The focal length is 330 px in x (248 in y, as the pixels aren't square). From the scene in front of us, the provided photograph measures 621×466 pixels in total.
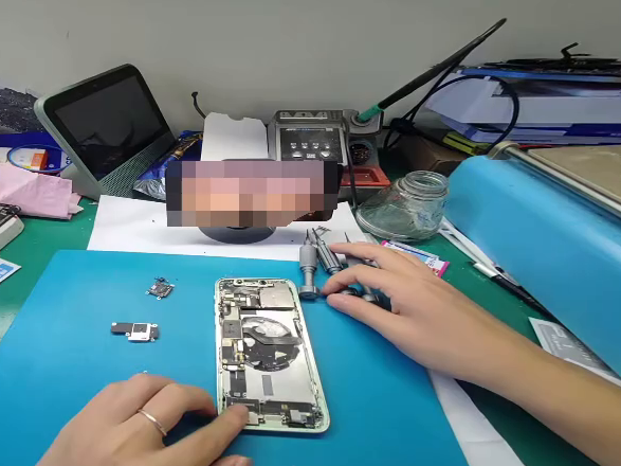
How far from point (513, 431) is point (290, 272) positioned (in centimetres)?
18.7

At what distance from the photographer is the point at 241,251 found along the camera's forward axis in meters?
0.345

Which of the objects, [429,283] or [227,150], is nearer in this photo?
[429,283]

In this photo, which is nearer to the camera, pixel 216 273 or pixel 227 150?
pixel 216 273

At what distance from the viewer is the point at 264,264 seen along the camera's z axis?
33.4 cm

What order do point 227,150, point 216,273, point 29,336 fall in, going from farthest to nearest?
point 227,150, point 216,273, point 29,336

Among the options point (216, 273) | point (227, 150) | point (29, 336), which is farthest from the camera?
point (227, 150)

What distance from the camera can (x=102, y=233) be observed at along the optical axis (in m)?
0.313

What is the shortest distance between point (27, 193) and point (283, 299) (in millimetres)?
318

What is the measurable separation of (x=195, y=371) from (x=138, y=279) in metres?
0.118

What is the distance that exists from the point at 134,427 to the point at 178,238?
226mm

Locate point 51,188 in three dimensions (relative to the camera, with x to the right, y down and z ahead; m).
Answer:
(-0.279, -0.068, 0.303)

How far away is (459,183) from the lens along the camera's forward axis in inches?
16.86

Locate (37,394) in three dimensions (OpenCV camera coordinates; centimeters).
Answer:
(-18.1, 15.3, 18.6)

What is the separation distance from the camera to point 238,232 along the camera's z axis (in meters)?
0.369

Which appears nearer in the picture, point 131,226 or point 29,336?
point 29,336

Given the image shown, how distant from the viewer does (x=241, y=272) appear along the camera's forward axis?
319mm

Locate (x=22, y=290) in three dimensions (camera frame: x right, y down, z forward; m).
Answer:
(-0.258, 0.074, 0.243)

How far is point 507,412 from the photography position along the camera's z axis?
0.946ft

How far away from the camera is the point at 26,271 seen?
25.9cm

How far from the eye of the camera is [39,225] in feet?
1.013

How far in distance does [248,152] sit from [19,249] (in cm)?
30.5

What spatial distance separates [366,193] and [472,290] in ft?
0.520
